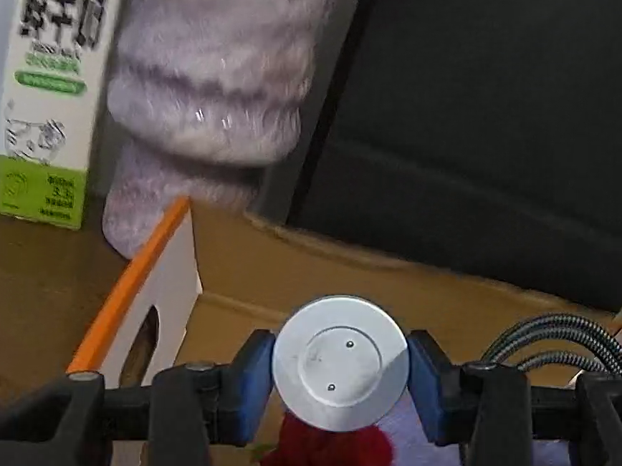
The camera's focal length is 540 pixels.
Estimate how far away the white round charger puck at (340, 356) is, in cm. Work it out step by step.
True size ≈ 3.6 cm
Edges: (340, 295), (340, 431)
Size in pixels = 431 − 295 = 136 px
Depth = focal length × true size ÷ size in pixels = 540 × 3.6 ÷ 136 = 14.3 cm
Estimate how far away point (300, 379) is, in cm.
13.5
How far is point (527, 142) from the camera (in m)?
0.33
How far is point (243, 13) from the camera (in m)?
0.28
